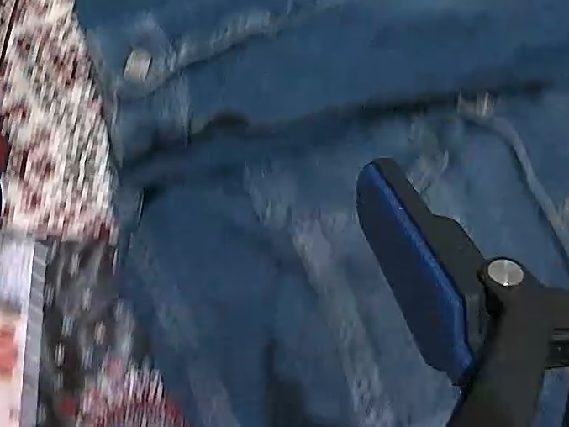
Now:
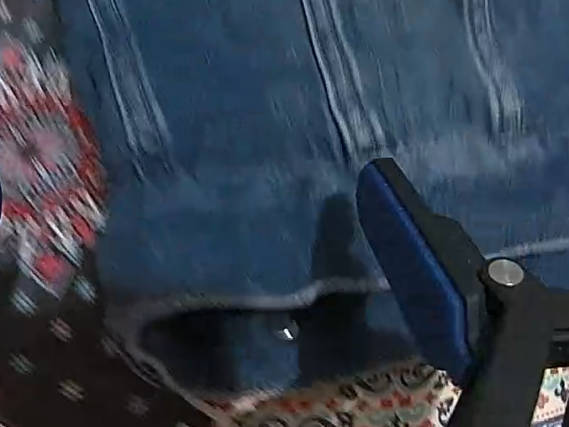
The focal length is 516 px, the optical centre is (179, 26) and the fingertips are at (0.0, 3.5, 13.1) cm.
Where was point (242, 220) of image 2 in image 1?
out of view
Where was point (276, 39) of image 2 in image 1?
[313, 359]
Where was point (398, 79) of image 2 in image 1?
[406, 369]
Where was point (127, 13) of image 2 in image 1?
[195, 338]
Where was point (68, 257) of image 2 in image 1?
out of view
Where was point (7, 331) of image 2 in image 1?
out of view
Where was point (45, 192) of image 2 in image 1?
out of view
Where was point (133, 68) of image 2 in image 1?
[208, 385]
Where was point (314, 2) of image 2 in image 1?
[340, 328]
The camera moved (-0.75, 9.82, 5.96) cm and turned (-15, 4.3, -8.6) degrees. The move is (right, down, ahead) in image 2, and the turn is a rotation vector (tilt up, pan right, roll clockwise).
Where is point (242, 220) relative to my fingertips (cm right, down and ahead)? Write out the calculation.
In image 1: out of view, so can't triangulate
Depth ≈ 12.5 cm
Right of the camera ≈ 1.6 cm
Down from the camera ≈ 5.0 cm
Offset = (right, down, depth) − fingertips = (1.6, 5.0, 12.5) − (0.0, 3.5, 13.1) = (1.6, 1.5, -0.6) cm
Would the fingertips close on that exact spot? maybe
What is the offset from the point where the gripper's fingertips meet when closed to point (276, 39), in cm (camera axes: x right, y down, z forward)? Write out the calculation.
In image 1: (313, 359)
Lens distortion: too large to triangulate
Depth ≈ 16.8 cm
Right of the camera = (x − centre x) × depth ÷ focal length = (276 − 179) × 16.8 ÷ 516 = 3.2 cm
Down from the camera = (y − centre y) × depth ÷ focal length = (39 − 26) × 16.8 ÷ 516 = 0.4 cm
Offset = (right, down, depth) − fingertips = (3.2, 0.4, 16.8) − (0.0, 3.5, 13.1) = (3.2, -3.1, 3.7) cm
Would the fingertips close on that exact spot? no
